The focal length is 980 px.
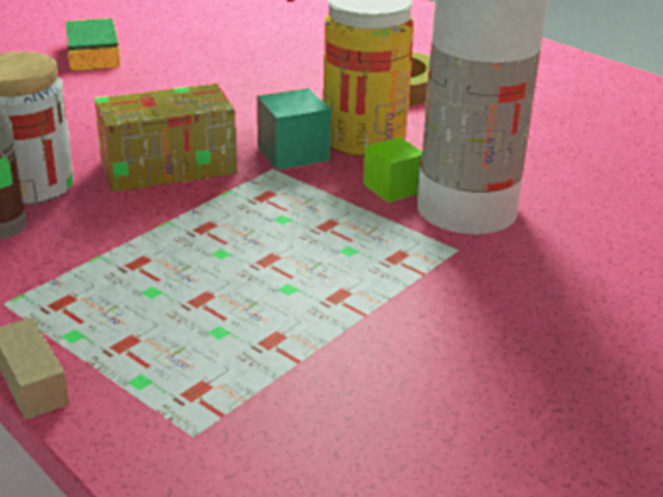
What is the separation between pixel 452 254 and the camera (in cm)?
80.5

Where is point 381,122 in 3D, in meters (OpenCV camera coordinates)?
(0.047, -0.120, 0.925)

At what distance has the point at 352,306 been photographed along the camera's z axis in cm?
73.9

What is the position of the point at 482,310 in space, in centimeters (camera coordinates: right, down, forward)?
(11.4, 4.6, 74.1)

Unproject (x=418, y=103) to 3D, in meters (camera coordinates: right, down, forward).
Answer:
(0.095, -0.157, 1.059)

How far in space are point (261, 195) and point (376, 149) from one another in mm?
111

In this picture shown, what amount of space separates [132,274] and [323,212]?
0.602 ft

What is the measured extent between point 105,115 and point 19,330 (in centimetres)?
26.7

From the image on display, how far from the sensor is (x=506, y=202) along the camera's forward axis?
827 millimetres

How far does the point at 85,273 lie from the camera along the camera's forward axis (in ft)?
2.515

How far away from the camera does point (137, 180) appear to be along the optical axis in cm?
87.9

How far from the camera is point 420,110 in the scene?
1044mm

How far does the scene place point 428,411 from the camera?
25.37 inches

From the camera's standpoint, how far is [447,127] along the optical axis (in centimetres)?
79.2

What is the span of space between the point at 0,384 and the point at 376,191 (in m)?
0.381

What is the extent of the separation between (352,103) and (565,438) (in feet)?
1.328

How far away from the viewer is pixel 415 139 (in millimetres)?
985
